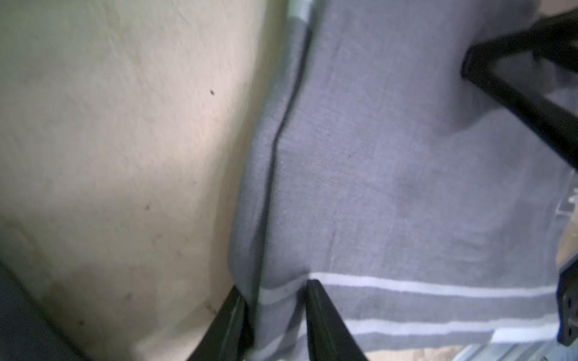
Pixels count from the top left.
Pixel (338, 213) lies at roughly 4 in from the camera.
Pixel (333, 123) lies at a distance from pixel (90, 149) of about 4 in.
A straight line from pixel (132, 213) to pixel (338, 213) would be 3 in long.
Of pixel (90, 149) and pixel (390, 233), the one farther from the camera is pixel (390, 233).
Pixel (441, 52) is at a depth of 4 in.
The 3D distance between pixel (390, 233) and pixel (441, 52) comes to 3 in.
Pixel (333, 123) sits 3 in from the camera.
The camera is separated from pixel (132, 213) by 3 in.
